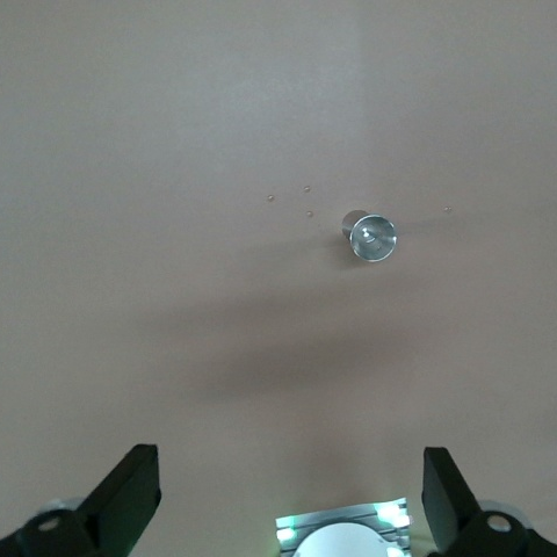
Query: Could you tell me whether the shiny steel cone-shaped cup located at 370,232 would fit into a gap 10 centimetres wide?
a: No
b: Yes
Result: b
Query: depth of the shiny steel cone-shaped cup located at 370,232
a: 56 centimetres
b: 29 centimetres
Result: a
